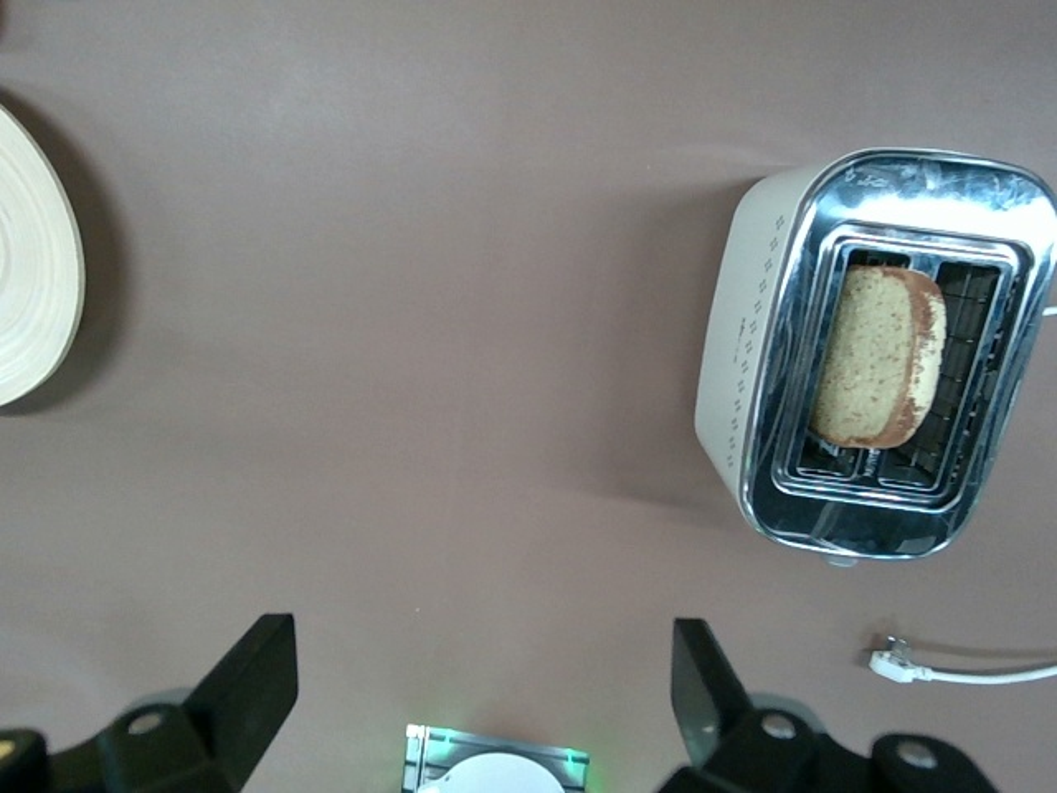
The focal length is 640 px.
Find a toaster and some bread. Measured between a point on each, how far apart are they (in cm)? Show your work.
Toaster: pixel (960, 218), depth ≈ 35.5 cm
Bread: pixel (879, 380), depth ≈ 35.5 cm
Offset across the image ≈ 10.2 cm
Depth offset = 35.5 - 35.5 = 0.0 cm
Total distance = √(offset across the image² + depth offset²) = √(10.2² + 0.0²) = 10.2 cm
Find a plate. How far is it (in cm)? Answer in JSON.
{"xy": [42, 256], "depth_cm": 51.8}
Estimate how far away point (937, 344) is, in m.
0.331
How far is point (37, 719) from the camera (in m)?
0.703
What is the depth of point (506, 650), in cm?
65.0
